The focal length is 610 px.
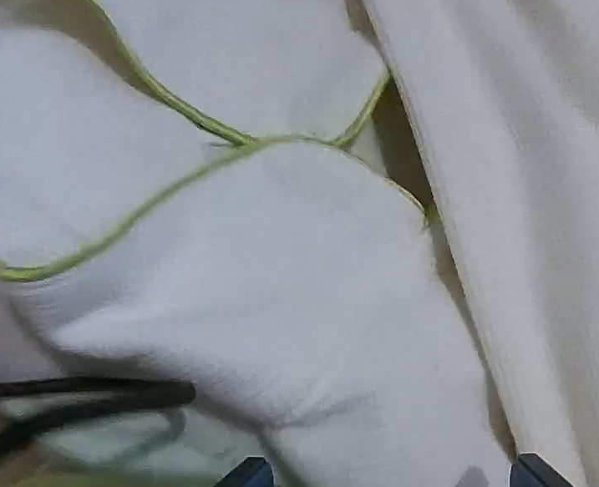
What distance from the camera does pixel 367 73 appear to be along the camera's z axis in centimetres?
25.0

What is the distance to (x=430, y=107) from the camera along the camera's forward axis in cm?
24.7

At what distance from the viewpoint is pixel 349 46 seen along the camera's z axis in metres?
0.256

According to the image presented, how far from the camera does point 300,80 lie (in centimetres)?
24.5

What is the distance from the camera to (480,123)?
9.86 inches

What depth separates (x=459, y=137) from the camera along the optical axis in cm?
24.4

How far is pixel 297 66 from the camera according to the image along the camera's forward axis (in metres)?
0.248

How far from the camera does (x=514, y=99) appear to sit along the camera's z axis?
10.10 inches
